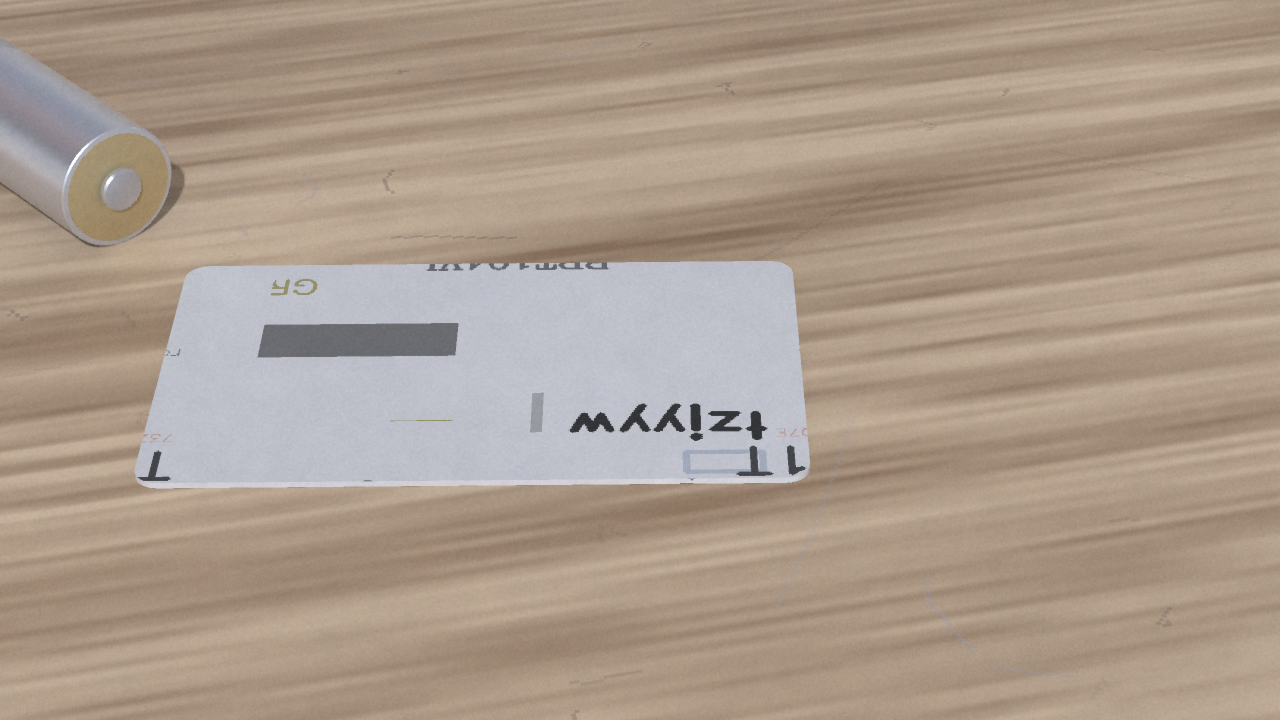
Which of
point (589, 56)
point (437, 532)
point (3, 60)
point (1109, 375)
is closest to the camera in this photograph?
point (437, 532)

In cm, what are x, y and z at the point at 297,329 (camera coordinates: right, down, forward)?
(-4.7, -0.4, 38.8)

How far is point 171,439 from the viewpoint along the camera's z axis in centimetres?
36.6

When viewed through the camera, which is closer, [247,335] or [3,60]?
[247,335]

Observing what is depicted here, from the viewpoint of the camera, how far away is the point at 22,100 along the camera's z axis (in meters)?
0.41

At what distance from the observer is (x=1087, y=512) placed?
351mm

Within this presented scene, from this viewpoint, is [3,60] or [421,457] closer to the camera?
[421,457]

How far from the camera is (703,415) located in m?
0.37

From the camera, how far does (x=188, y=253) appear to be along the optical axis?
0.41 m

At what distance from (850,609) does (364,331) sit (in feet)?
0.29

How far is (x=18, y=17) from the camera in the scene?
0.47m

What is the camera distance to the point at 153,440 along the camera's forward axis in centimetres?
36.5

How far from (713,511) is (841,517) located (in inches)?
0.63

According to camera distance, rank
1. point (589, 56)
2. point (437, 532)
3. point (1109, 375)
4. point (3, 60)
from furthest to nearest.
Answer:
point (589, 56) > point (3, 60) > point (1109, 375) > point (437, 532)

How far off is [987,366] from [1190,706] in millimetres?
73

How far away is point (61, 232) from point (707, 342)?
9.9 cm

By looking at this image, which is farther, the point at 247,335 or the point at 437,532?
the point at 247,335

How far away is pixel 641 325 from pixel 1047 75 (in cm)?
10.0

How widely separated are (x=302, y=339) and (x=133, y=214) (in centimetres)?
4.0

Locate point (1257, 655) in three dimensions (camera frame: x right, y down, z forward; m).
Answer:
(0.071, 0.034, 0.327)

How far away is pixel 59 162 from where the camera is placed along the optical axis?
40.0 cm

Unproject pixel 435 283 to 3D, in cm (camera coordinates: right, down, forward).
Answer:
(-2.9, -1.1, 39.8)

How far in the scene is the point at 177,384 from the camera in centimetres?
37.7
